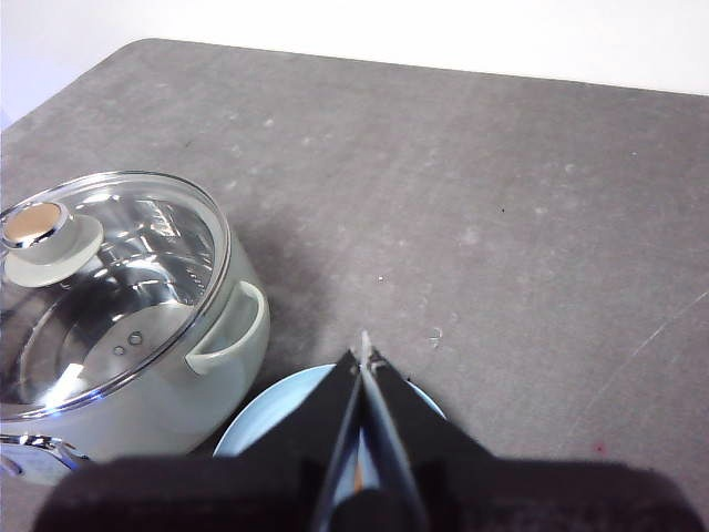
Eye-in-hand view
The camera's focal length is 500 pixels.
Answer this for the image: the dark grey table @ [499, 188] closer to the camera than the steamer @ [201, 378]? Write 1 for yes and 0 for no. 0
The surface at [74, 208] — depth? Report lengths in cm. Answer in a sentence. In camera coordinates, the surface at [74, 208] has a depth of 45.6 cm.
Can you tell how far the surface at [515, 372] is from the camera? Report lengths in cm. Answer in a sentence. The surface at [515, 372] is at a depth of 43.6 cm.
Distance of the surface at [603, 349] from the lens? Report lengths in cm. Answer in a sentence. The range from the camera to the surface at [603, 349] is 44.0 cm.
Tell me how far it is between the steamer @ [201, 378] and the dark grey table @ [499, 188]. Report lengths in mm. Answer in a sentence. Between the steamer @ [201, 378] and the dark grey table @ [499, 188], the distance is 397 mm.
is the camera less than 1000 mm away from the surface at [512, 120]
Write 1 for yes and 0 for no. 1
